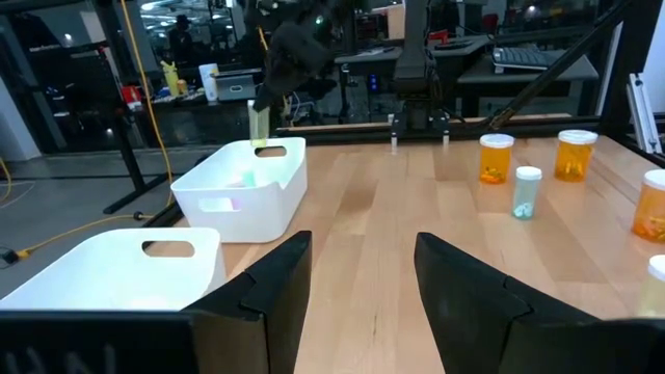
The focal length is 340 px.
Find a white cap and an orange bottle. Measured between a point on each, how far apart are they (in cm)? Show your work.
White cap: pixel (576, 136), depth ≈ 48.2 cm
Orange bottle: pixel (647, 204), depth ≈ 35.8 cm
Gap across the image ≈ 9.3 cm
Depth gap = 48.2 − 35.8 = 12.4 cm
Distance = √(gap across the image² + depth gap²) = √(9.3² + 12.4²) = 15.5 cm
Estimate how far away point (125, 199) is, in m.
2.572
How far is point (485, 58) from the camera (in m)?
1.160
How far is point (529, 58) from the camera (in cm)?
100.2
